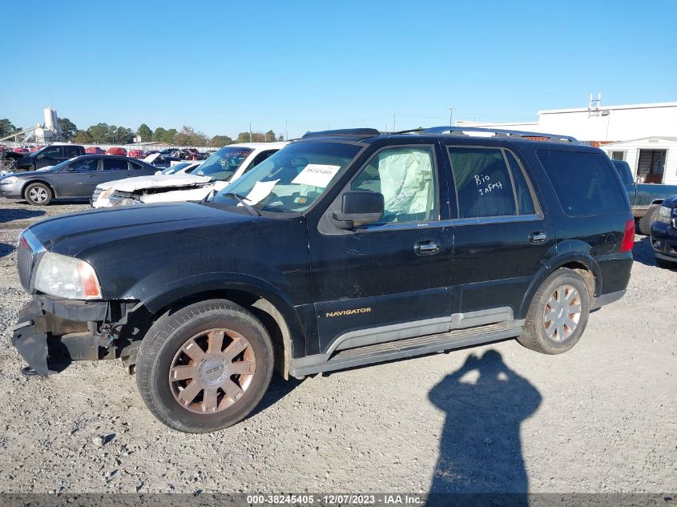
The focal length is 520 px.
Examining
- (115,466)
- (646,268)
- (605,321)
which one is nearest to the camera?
(115,466)

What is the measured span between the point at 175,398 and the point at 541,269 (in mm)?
3232

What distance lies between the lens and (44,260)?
10.7ft

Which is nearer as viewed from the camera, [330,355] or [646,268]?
[330,355]

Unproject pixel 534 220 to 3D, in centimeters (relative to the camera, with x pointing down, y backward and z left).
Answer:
(-29, -460, -174)

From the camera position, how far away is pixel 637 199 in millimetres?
12430

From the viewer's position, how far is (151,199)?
873 cm

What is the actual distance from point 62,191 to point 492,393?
586 inches

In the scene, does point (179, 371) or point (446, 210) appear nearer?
point (179, 371)

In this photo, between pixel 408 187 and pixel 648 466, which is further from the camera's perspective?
pixel 408 187

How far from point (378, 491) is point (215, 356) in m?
1.31

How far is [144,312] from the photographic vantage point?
3.27m

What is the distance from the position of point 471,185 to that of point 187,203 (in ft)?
8.00

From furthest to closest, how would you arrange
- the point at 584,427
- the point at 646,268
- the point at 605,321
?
the point at 646,268
the point at 605,321
the point at 584,427

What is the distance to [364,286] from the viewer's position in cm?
378

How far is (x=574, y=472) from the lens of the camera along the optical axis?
3.16m

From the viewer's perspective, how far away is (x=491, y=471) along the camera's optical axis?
3.16 metres

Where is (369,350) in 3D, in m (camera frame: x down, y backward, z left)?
(0.73, -3.91, -0.23)

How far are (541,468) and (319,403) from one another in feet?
5.20

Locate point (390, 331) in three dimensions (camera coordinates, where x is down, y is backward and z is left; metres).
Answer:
(0.59, -3.95, -0.40)

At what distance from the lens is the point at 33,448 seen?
321 centimetres

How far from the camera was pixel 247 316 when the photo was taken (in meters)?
3.44

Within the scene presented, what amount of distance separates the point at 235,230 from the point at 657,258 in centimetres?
853
